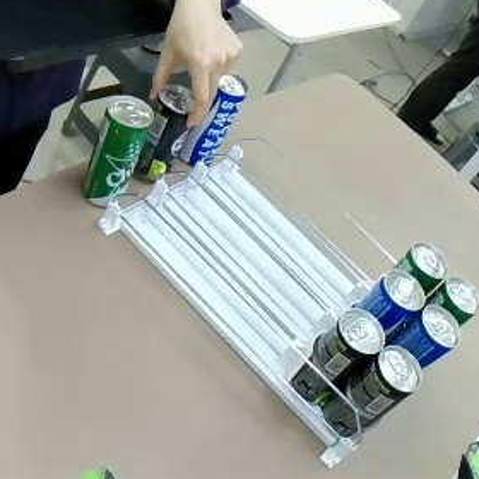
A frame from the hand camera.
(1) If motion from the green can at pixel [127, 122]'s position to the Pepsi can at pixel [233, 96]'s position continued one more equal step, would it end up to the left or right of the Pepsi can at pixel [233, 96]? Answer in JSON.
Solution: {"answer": "right"}
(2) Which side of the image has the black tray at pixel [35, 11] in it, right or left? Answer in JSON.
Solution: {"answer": "left"}
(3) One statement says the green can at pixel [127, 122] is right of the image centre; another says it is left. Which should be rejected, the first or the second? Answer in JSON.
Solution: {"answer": "the first"}
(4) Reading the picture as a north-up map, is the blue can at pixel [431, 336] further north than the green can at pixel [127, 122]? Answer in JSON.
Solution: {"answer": "no"}
